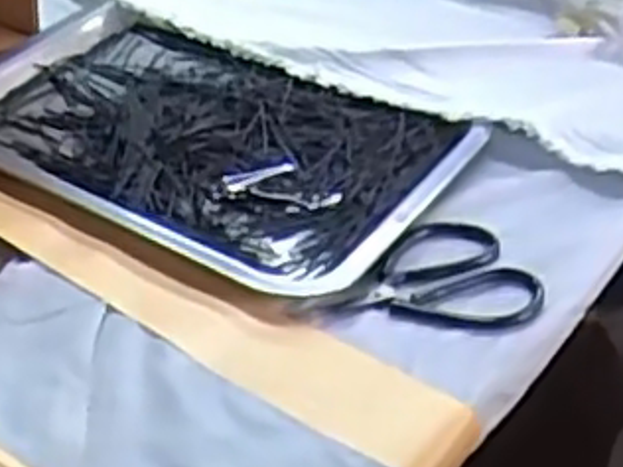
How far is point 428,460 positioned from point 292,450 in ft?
0.23

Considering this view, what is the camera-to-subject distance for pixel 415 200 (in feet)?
2.19

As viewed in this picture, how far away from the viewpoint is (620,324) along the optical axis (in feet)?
2.88

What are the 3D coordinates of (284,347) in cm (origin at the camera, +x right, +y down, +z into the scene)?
(-1.3, 5.7, 57.7)

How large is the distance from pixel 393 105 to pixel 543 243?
147 mm

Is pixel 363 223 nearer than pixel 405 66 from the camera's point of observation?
Yes

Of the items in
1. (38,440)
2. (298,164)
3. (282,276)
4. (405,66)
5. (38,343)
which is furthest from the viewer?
(405,66)

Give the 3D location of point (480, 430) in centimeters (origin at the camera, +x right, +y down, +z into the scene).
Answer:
(8.1, 9.5, 56.6)

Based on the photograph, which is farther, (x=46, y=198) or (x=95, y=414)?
(x=46, y=198)

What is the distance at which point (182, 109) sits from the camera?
715 millimetres

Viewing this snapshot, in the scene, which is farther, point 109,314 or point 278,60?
point 278,60

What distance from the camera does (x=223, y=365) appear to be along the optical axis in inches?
22.22

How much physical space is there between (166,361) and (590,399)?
1.513ft

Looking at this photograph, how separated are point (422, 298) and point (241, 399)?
123 mm

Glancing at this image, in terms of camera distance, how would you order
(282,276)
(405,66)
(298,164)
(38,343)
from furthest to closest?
1. (405,66)
2. (298,164)
3. (282,276)
4. (38,343)

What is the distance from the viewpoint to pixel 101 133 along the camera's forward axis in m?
0.69

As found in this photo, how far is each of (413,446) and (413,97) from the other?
26.9cm

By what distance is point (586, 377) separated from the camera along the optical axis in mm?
907

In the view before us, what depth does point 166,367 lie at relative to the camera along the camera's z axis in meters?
0.56

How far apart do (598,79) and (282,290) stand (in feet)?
0.97

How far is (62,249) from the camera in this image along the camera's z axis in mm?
615

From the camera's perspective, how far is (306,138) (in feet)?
2.31

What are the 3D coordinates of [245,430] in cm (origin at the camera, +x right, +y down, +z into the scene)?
(-3.0, 9.0, 52.7)
